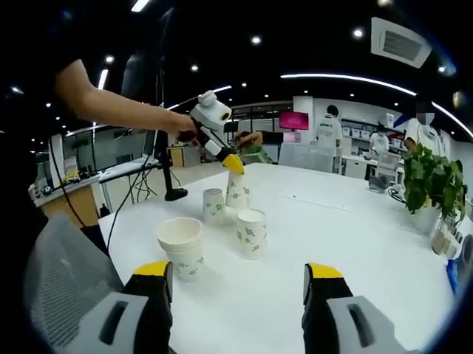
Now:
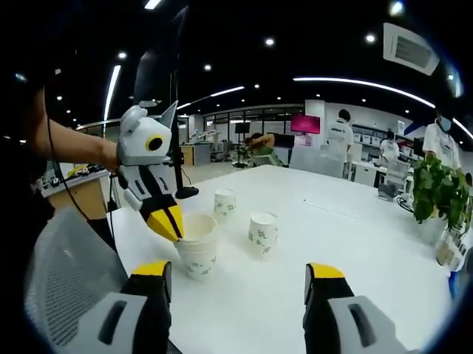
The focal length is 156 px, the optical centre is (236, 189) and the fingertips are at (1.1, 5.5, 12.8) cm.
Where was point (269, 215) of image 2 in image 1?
[257, 212]
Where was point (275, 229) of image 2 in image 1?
[263, 227]
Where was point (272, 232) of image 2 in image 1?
[260, 230]
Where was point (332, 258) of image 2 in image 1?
[325, 253]
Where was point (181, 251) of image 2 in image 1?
[168, 251]
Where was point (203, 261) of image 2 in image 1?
[189, 261]
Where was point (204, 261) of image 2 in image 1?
[190, 261]
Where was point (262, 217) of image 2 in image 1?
[250, 214]
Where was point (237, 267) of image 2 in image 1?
[226, 266]
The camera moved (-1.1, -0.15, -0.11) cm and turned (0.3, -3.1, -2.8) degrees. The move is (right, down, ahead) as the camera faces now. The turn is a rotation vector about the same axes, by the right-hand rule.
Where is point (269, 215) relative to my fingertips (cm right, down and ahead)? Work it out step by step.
In image 1: (257, 212)
Lens distortion: small
Without the rotation = (257, 212) rotated by (-0.3, 3.1, 2.8) degrees = (264, 214)
Parallax in x = 264 − 269 = -5 px, too small to triangulate
Depth by eye ≈ 30.3 cm
Right of the camera ≈ 6.5 cm
Down from the camera ≈ 5.2 cm
Offset = (right, down, depth) − fingertips = (6.5, 5.2, 30.3) − (1.1, 5.5, 12.8) = (5.4, -0.3, 17.5) cm
Between the fingers? no
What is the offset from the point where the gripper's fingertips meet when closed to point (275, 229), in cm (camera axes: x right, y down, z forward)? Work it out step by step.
In image 1: (263, 227)
Lens distortion: small
Without the rotation = (263, 227) rotated by (-0.3, 3.1, 2.8) degrees = (270, 230)
Parallax in x = 270 − 275 = -5 px, too small to triangulate
Depth by eye ≈ 28.1 cm
Right of the camera ≈ 7.2 cm
Down from the camera ≈ 7.6 cm
Offset = (right, down, depth) − fingertips = (7.2, 7.6, 28.1) − (1.1, 5.5, 12.8) = (6.1, 2.1, 15.3) cm
Between the fingers? no
